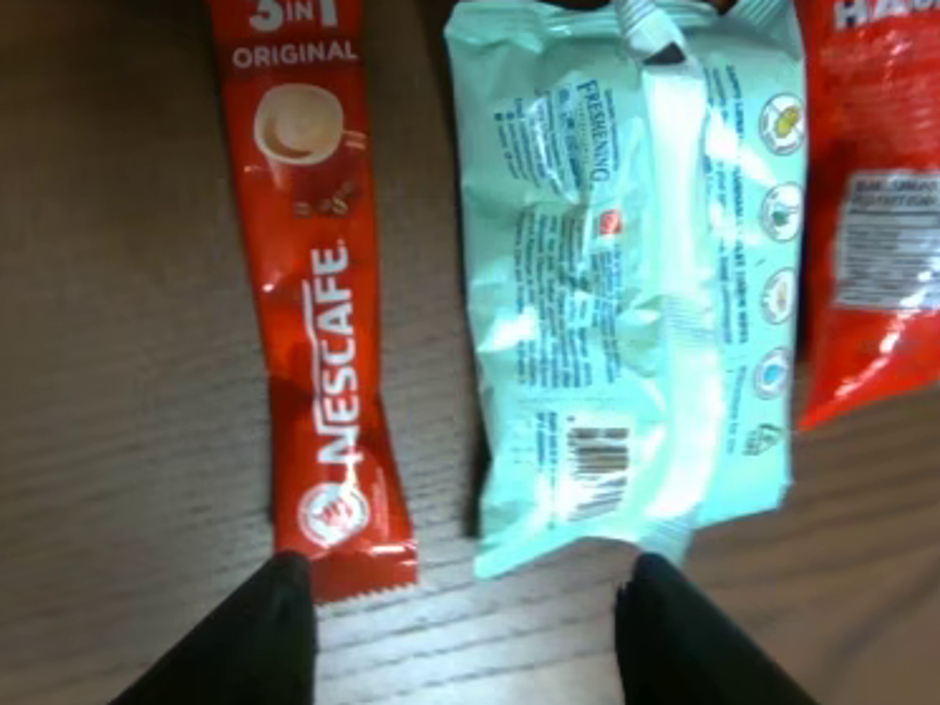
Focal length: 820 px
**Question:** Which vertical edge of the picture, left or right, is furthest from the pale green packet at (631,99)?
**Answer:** left

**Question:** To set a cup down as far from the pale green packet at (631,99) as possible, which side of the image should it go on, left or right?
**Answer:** left

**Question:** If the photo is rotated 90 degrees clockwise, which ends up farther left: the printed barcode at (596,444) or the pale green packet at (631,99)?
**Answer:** the printed barcode

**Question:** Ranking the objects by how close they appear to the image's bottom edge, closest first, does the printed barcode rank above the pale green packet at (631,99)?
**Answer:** yes

